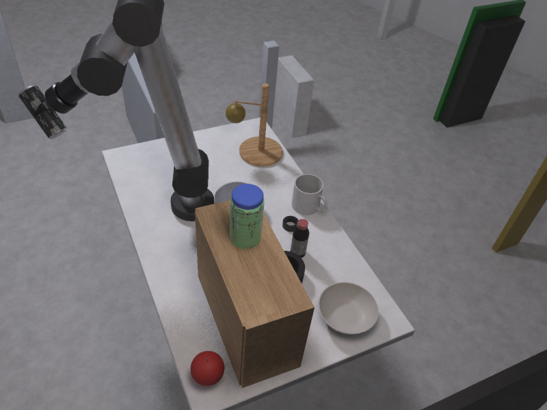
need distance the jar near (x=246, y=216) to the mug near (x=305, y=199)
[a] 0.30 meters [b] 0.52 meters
[b]
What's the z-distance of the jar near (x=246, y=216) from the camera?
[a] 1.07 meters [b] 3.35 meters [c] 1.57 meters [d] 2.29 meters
[a]
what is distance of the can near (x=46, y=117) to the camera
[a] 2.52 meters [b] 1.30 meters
[b]
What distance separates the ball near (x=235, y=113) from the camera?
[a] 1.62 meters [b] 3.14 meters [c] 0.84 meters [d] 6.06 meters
[a]
